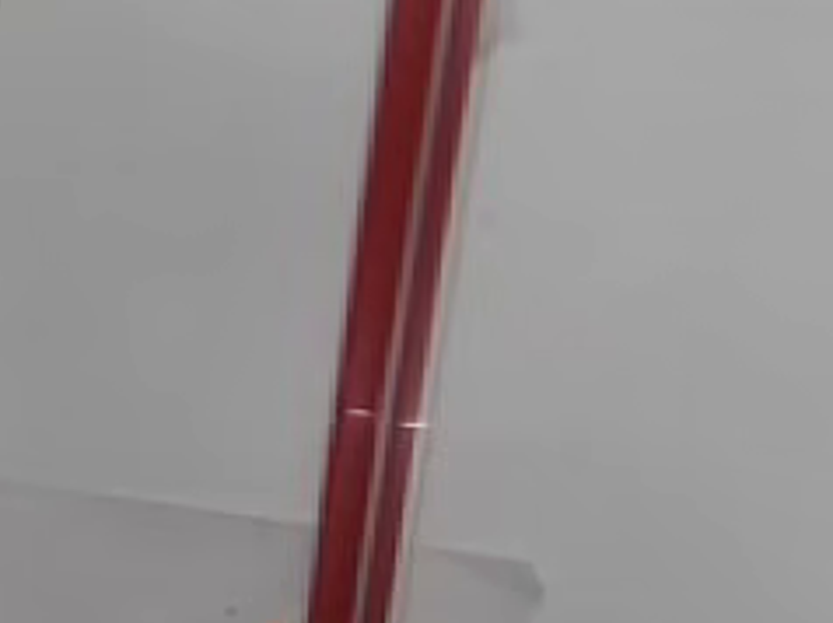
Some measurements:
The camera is 19.3 centimetres above the tabletop.
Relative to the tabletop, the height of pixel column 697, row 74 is 0.0 centimetres.
